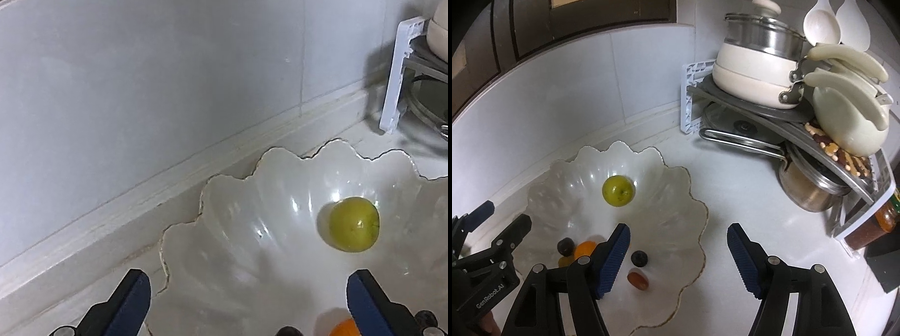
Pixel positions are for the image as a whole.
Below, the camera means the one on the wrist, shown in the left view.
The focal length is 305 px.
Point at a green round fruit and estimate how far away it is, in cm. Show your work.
Pixel: (353, 223)
Edge pixels: (354, 196), (354, 252)
Apparent size = 252 - 196 = 56 px
Actual size ≈ 4.8 cm
Distance = focal length * actual size / apparent size = 305 * 4.8 / 56 = 26.1 cm
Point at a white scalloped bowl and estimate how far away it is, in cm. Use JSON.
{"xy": [252, 252], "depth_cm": 25.3}
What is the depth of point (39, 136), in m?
0.178
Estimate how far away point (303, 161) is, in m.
0.275
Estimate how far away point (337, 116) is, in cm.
39.4
